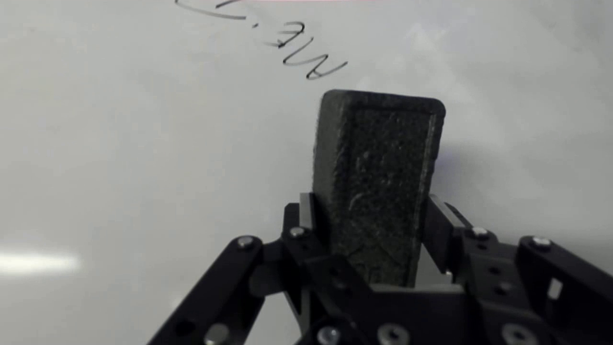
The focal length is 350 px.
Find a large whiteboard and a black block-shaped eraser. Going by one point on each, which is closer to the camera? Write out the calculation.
Large whiteboard: at (143, 144), depth ≈ 18.9 cm
Black block-shaped eraser: at (383, 158), depth ≈ 14.3 cm
Comparison: 14.3 < 18.9
Closer to the camera: black block-shaped eraser
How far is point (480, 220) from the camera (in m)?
0.255
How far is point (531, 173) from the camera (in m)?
0.287
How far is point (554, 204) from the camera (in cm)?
28.7
